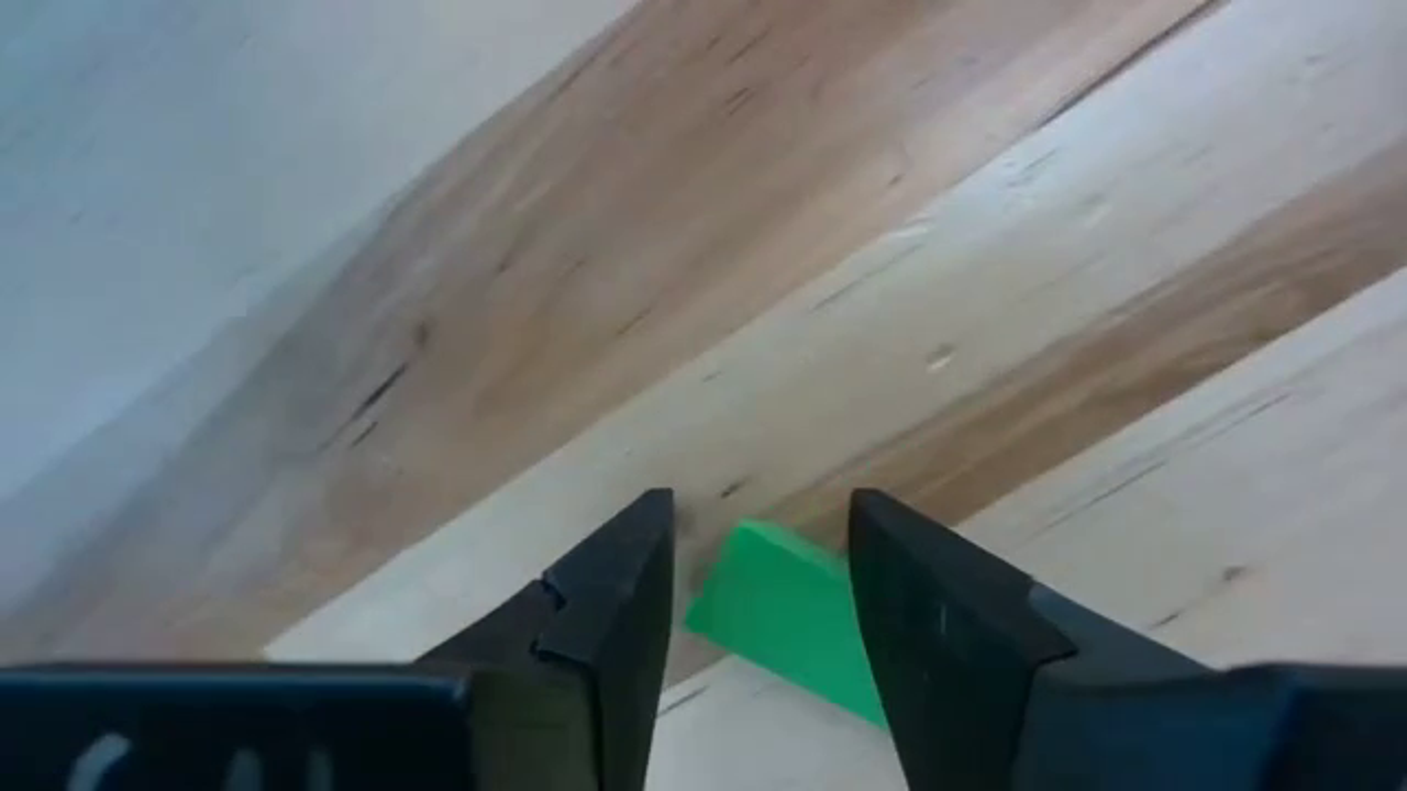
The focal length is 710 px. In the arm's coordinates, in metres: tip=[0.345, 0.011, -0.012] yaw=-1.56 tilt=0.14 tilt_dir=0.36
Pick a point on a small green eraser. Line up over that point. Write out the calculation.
Small green eraser: pixel (774, 605)
Spot straight below the gripper: (774, 525)
Error right in the picture ≈ 0.000 m
Error up in the picture ≈ -0.013 m
Picture right, in the arm's axes = (cos(yaw), sin(yaw)) = (cos(-1.56), sin(-1.56)) = (0.011, -1.000)
Picture up, in the arm's axes = (-sin(yaw), cos(yaw)) = (1.000, 0.011)
Move = error right * picture right + error up * picture up = 0.000 * (0.011, -1.000) + (-0.013) * (1.000, 0.011) = (-0.013, 0.000) m
Target = tip + move = (0.345, 0.011) + (-0.013, 0.000) = (0.332, 0.011) m
Distance to move = sqrt((-0.013)^2 + 0.000^2) = 0.013 m
Lined up before moving (within 0.02 m)? 0.013 < 0.02, so yes
